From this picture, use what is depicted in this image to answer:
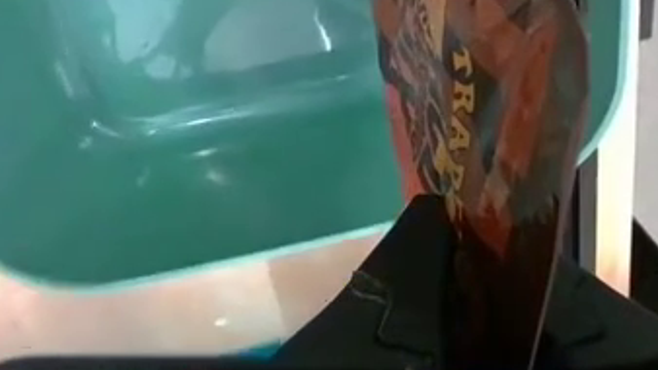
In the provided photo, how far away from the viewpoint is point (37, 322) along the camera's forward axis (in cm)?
24.1

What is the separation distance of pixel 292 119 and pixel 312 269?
2.61 inches

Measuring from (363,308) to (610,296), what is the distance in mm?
27

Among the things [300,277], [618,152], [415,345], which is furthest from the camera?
[300,277]

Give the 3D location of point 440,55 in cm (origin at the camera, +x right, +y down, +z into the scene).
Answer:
(1.6, -1.8, 8.6)

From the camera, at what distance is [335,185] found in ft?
0.57

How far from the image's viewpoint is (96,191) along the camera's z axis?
0.18 metres

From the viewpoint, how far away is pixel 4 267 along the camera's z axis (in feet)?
0.50

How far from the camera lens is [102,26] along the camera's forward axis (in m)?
0.18

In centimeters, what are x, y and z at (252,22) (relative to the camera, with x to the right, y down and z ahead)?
(-2.2, -4.8, 18.6)

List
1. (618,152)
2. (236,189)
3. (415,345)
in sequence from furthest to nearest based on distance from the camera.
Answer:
(618,152), (236,189), (415,345)

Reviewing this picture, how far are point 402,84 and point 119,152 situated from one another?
116mm

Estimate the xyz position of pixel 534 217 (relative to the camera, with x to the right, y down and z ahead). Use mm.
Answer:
(22, 4, 68)

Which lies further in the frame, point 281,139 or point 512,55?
point 281,139

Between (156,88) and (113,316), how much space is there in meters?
0.09

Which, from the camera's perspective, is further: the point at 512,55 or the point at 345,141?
the point at 345,141

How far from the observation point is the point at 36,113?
0.17m

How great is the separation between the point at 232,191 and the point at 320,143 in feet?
0.10

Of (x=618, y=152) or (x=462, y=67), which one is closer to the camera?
(x=462, y=67)

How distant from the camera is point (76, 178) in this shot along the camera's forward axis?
180mm

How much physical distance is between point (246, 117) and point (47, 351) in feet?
0.40

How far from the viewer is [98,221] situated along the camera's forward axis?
172mm

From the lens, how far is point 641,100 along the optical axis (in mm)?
1188
